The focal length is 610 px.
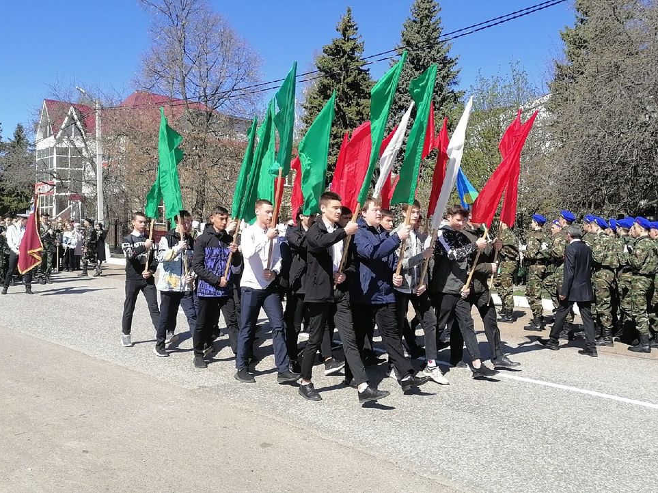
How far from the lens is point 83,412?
576 centimetres

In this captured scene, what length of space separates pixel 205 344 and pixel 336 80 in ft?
87.5

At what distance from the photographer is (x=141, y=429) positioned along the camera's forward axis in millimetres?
5303

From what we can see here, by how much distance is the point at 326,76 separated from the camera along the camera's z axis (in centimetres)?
3316

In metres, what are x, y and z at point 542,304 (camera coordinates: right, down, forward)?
(3.77, 1.03, 10.66)

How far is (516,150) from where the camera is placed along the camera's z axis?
7.47 m

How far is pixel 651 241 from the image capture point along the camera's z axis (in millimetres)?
9167

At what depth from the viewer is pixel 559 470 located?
14.6ft

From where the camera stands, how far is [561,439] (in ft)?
16.7

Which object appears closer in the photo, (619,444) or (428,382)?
(619,444)

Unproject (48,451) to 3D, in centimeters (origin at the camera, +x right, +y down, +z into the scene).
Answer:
(-215, 158, 481)

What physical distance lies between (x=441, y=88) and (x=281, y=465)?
31.8 meters

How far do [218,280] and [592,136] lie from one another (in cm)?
1254

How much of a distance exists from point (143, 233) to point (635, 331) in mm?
7857

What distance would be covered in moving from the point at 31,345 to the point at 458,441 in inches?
259

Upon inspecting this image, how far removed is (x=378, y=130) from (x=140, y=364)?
4.25m

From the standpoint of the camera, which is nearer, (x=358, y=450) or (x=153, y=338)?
(x=358, y=450)

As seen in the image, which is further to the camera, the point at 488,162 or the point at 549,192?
the point at 488,162

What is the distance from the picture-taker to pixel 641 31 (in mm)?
15898

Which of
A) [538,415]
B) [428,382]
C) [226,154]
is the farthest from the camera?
[226,154]

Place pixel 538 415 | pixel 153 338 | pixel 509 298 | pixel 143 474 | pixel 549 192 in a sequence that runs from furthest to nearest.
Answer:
pixel 549 192, pixel 509 298, pixel 153 338, pixel 538 415, pixel 143 474

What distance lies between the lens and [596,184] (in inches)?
684

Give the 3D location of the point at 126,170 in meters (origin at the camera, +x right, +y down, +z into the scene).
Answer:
(-10.48, -3.94, 32.13)
